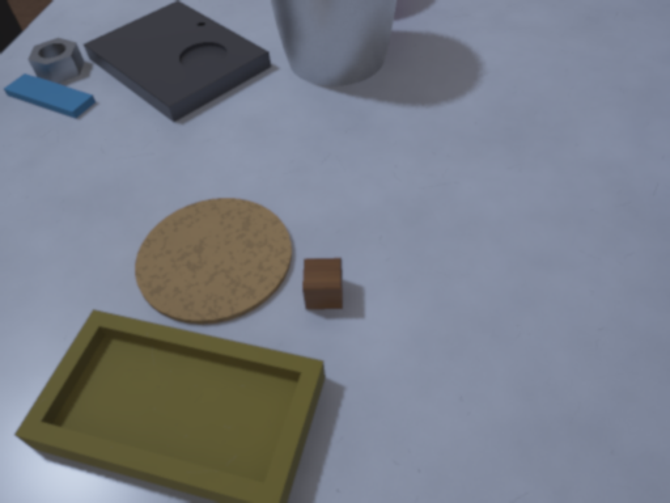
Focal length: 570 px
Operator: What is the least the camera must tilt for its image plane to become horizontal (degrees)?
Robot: 39
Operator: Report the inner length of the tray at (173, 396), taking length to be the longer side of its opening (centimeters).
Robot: 10.1
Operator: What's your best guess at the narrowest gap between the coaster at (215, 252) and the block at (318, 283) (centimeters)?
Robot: 1.2
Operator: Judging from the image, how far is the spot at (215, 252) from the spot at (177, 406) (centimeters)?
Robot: 9.1
